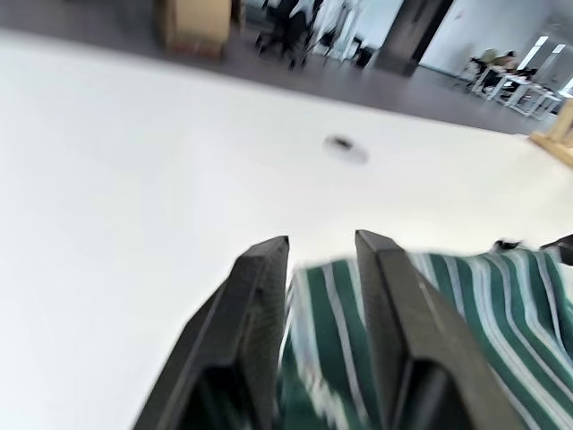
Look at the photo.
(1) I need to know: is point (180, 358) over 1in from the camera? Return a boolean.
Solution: true
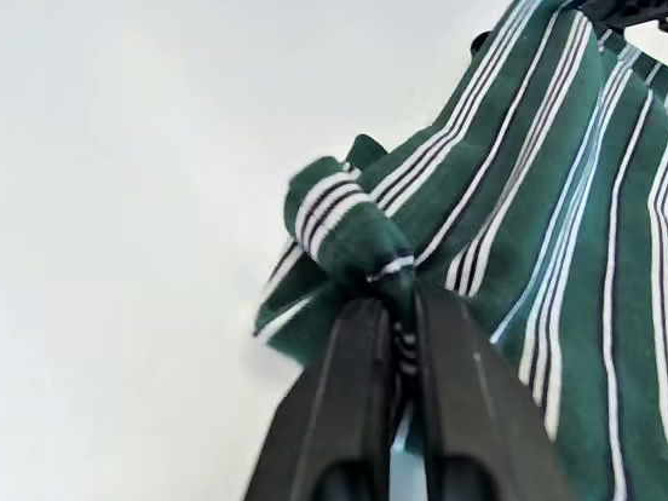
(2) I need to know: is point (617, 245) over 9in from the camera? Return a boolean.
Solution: false
